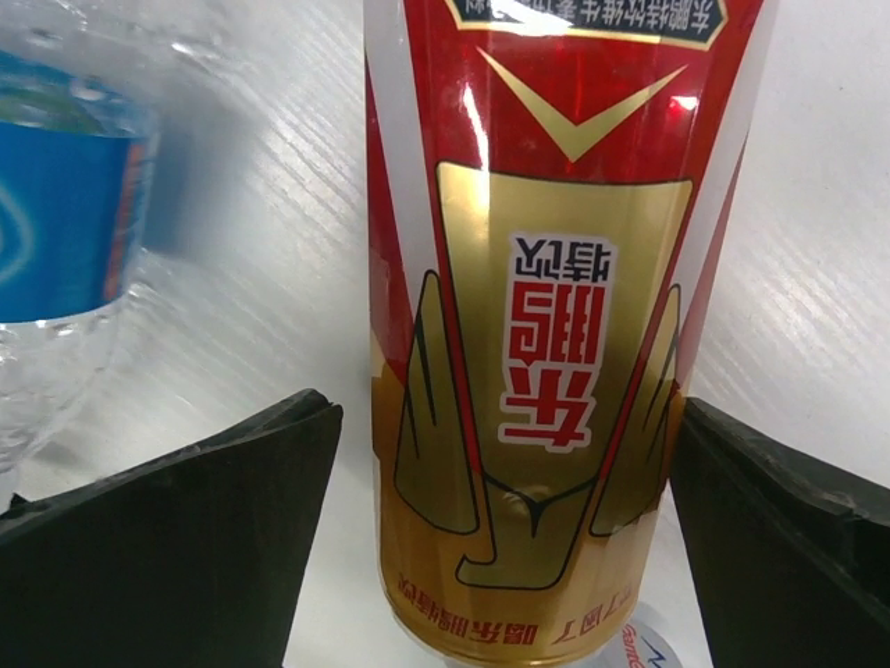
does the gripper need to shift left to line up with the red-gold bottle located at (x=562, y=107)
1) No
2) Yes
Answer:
1) No
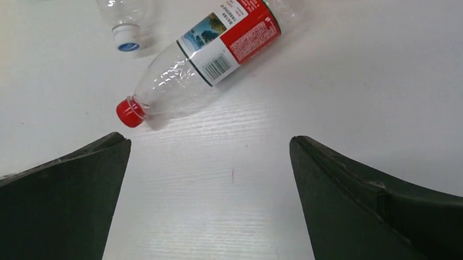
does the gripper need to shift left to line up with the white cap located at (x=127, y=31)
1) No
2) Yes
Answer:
2) Yes
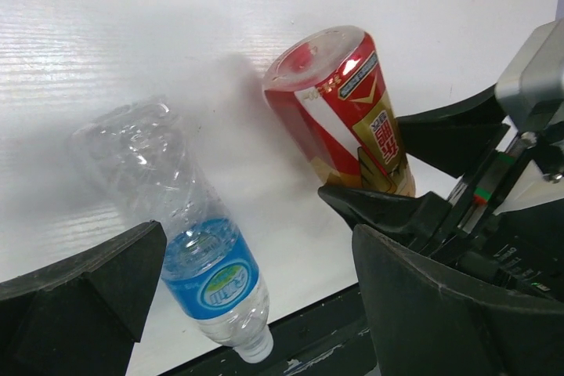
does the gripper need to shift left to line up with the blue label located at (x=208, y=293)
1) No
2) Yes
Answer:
2) Yes
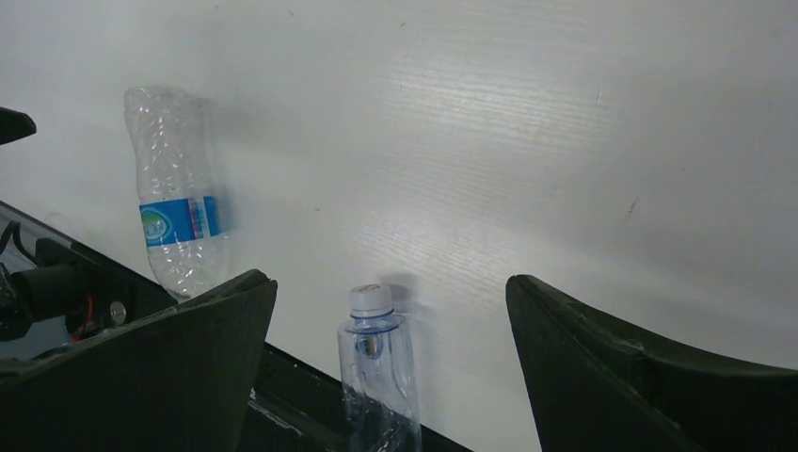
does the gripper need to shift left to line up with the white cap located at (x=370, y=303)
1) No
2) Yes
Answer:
2) Yes
